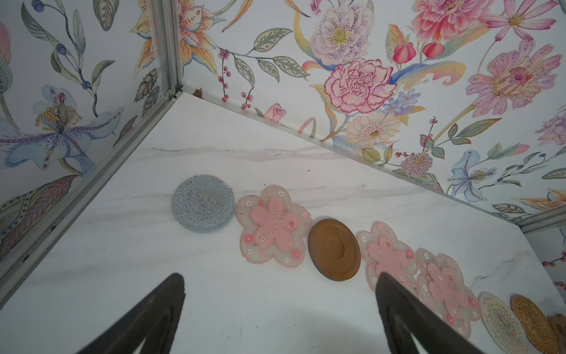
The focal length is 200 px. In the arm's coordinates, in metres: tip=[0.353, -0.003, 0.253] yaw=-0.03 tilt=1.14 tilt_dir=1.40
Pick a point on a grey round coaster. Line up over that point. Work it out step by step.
Grey round coaster: pixel (203, 197)
Going straight down, the gripper lands at: (226, 320)
Gap right in the picture ≈ -0.067 m
Gap up in the picture ≈ 0.174 m
Picture right, in the arm's axes = (cos(yaw), sin(yaw)) = (cos(-0.03), sin(-0.03)) = (1.000, -0.030)
Picture up, in the arm's axes = (-sin(yaw), cos(yaw)) = (0.030, 1.000)
Move = gap right × picture right + gap up × picture up = -0.067 × (1.000, -0.030) + 0.174 × (0.030, 1.000) = (-0.062, 0.176) m
Goal = tip + move = (0.353, -0.003) + (-0.062, 0.176) = (0.291, 0.173) m
Length of the move = √((-0.062)² + 0.176²) = 0.187 m
Lined up before the move (within 0.02 m)? 0.187 ≥ 0.02, so no
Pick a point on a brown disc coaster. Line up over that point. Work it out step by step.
Brown disc coaster: pixel (333, 242)
Going straight down, the gripper lands at: (226, 320)
Gap right in the picture ≈ 0.189 m
Gap up in the picture ≈ 0.118 m
Picture right, in the arm's axes = (cos(yaw), sin(yaw)) = (cos(-0.03), sin(-0.03)) = (1.000, -0.030)
Picture up, in the arm's axes = (-sin(yaw), cos(yaw)) = (0.030, 1.000)
Move = gap right × picture right + gap up × picture up = 0.189 × (1.000, -0.030) + 0.118 × (0.030, 1.000) = (0.193, 0.112) m
Goal = tip + move = (0.353, -0.003) + (0.193, 0.112) = (0.546, 0.109) m
Length of the move = √(0.193² + 0.112²) = 0.223 m
Lined up before the move (within 0.02 m)? 0.223 ≥ 0.02, so no
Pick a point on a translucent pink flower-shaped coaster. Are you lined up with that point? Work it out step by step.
Translucent pink flower-shaped coaster: pixel (276, 221)
Going straight down, the gripper lands at: (226, 320)
Gap right in the picture ≈ 0.073 m
Gap up in the picture ≈ 0.147 m
Picture right, in the arm's axes = (cos(yaw), sin(yaw)) = (cos(-0.03), sin(-0.03)) = (1.000, -0.030)
Picture up, in the arm's axes = (-sin(yaw), cos(yaw)) = (0.030, 1.000)
Move = gap right × picture right + gap up × picture up = 0.073 × (1.000, -0.030) + 0.147 × (0.030, 1.000) = (0.077, 0.145) m
Goal = tip + move = (0.353, -0.003) + (0.077, 0.145) = (0.430, 0.142) m
Length of the move = √(0.077² + 0.145²) = 0.164 m
Lined up (within 0.02 m)? 0.164 ≥ 0.02, so no
